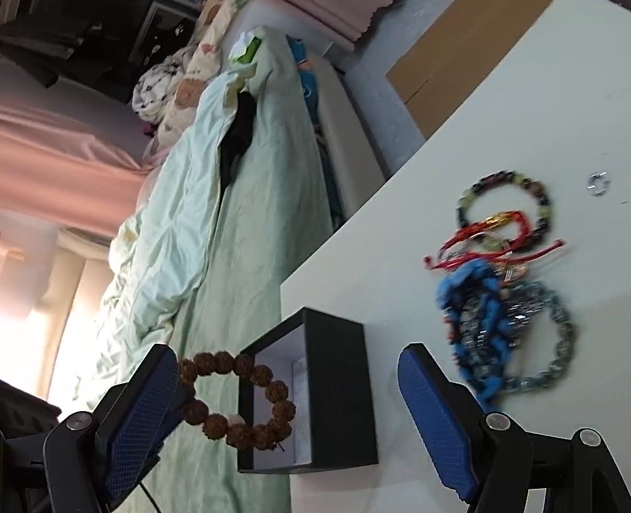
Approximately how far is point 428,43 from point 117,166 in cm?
169.0

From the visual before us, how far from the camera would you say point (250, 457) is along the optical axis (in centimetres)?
25.6

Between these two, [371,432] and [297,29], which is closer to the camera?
[371,432]

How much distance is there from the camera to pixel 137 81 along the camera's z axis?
6.252 ft

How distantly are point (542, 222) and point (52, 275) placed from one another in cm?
271.3

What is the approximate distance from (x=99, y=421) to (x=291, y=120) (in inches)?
31.03

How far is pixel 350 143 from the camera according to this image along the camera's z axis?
2.942 ft

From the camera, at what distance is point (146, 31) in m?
2.029

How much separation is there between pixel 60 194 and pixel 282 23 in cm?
178.4

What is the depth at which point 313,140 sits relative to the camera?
769 mm

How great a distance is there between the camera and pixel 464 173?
22.8cm

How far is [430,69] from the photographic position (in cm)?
100.4

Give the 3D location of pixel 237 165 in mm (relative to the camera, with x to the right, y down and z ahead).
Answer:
(-179, -212, 794)

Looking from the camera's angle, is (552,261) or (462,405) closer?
(462,405)

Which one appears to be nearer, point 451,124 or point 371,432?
point 371,432

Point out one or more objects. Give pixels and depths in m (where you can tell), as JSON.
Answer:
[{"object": "bracelet", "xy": [238, 403]}, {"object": "white table", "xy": [567, 92], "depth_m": 0.161}, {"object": "small metal ring", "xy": [598, 184]}, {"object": "box", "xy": [337, 380], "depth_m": 0.235}]

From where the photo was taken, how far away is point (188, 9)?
6.508 ft

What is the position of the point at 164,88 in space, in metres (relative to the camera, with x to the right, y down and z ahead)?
(-0.838, -0.965, 1.728)
